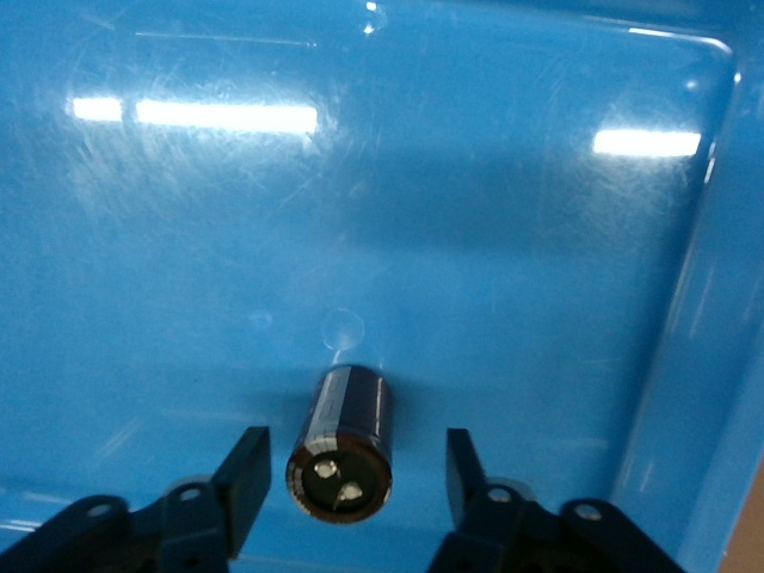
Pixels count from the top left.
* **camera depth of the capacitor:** 12.8 cm.
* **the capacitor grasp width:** 2.7 cm.
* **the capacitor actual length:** 5.1 cm.
